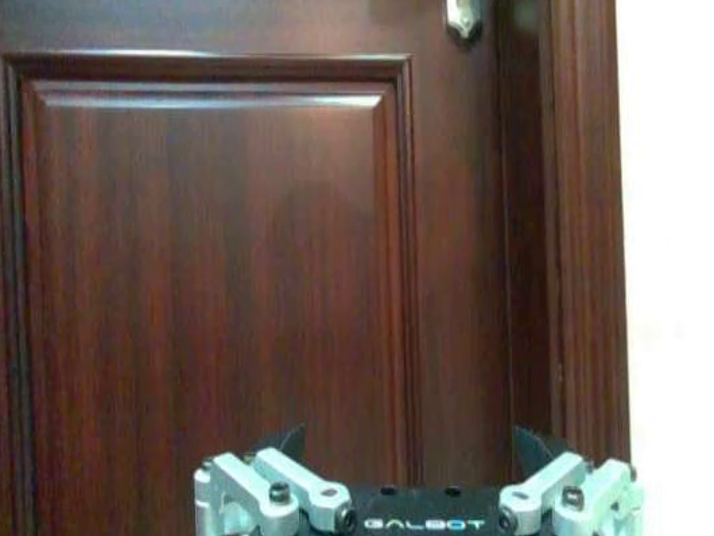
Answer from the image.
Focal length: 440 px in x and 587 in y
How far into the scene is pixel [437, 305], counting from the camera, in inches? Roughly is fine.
21 inches.
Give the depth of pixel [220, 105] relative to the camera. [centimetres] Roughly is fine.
52 centimetres.
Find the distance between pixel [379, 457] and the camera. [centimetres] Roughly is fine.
52 centimetres.
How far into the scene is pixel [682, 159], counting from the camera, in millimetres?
457 millimetres.
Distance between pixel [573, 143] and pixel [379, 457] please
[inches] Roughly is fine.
13 inches.
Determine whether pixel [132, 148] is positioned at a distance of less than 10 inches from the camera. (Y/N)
N.
